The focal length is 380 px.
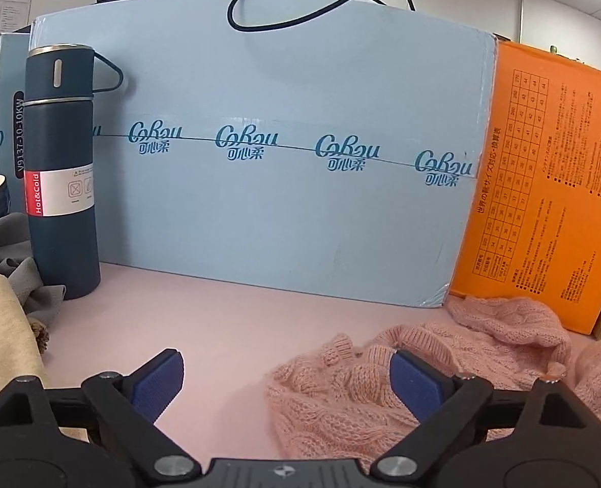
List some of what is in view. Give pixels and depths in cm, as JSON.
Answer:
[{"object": "dark blue flask", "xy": [61, 172], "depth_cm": 26.5}, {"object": "blue carton", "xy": [284, 162], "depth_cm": 32.6}, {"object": "orange carton", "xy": [554, 187], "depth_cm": 32.9}]

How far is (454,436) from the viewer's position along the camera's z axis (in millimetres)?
67

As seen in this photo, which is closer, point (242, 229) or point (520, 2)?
point (242, 229)

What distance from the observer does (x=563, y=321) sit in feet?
1.155

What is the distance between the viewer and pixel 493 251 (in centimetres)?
37.4

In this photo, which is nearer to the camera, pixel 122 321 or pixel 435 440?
pixel 435 440

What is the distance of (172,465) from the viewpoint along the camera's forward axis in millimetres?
58

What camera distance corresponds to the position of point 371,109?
0.305m

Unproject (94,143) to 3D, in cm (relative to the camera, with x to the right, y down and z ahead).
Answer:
(-20.2, -10.2, 32.7)

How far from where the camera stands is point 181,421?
19.9 cm

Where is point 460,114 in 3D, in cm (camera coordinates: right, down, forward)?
(14.1, -11.5, 30.0)

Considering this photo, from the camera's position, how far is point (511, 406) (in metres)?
0.081

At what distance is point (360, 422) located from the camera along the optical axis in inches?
8.09

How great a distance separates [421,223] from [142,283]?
0.271 meters

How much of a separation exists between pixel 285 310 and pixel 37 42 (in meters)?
0.385

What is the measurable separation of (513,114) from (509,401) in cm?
34.2

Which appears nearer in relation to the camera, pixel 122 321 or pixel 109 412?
pixel 109 412
